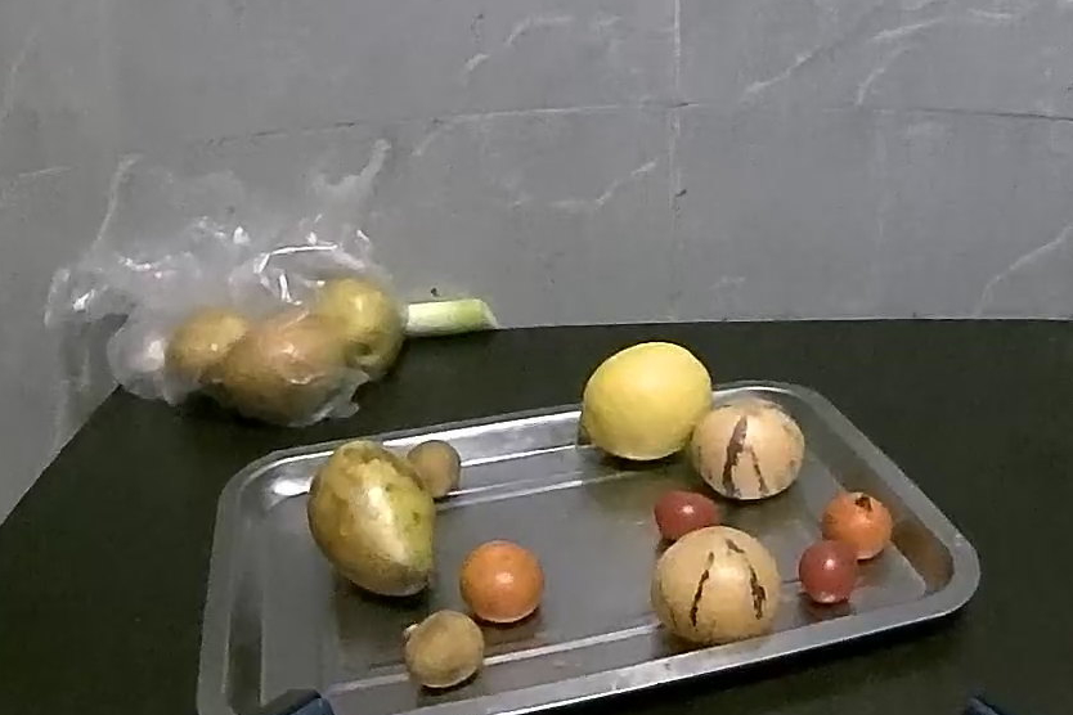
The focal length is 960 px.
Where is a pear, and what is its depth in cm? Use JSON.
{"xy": [371, 518], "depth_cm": 33.0}
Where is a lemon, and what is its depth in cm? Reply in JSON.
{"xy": [647, 400], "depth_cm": 40.4}
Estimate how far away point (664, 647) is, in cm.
33.3
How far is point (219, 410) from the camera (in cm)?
51.6
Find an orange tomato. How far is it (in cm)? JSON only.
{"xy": [503, 580], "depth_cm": 32.5}
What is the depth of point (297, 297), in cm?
51.1
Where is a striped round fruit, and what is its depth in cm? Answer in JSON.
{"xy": [748, 452], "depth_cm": 38.5}
